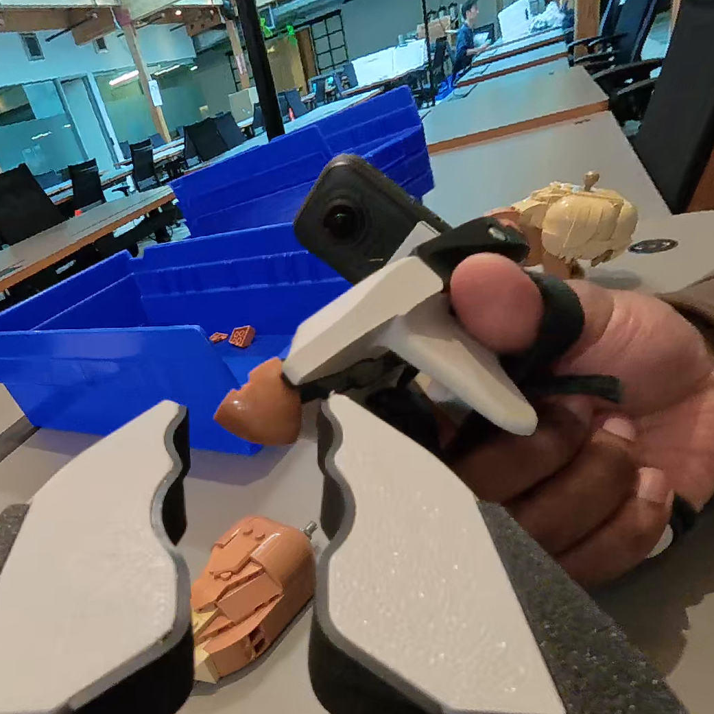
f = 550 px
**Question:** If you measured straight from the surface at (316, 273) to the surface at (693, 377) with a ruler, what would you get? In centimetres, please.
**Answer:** approx. 33.3 cm

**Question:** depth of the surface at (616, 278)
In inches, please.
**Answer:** approx. 20.1 in

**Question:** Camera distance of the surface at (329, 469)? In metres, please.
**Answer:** approx. 0.100 m

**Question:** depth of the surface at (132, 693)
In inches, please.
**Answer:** approx. 2.3 in

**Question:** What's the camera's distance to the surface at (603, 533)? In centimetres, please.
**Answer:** approx. 19.4 cm

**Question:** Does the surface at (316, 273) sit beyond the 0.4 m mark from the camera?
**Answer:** yes

